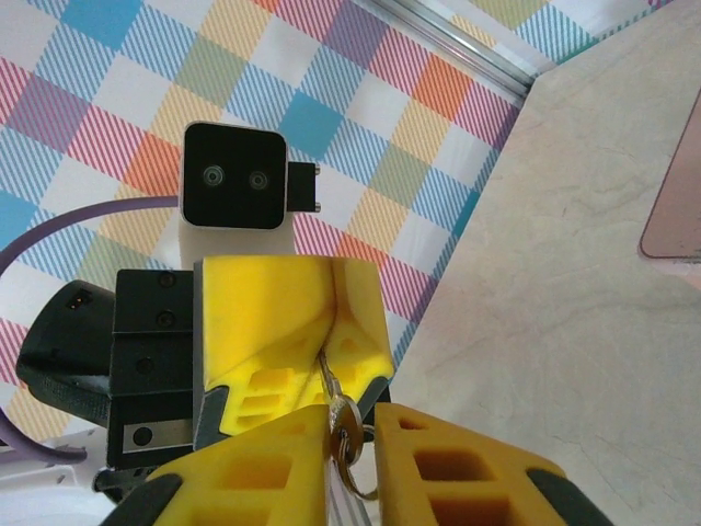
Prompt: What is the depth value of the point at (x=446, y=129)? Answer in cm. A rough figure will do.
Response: 77 centimeters.

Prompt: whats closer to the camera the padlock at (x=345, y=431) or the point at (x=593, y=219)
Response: The padlock at (x=345, y=431).

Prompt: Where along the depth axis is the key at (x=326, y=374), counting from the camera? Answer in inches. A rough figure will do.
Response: 4 inches.

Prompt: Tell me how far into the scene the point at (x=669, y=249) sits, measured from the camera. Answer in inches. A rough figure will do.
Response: 9 inches.

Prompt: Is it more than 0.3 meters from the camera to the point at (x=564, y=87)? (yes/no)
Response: Yes.

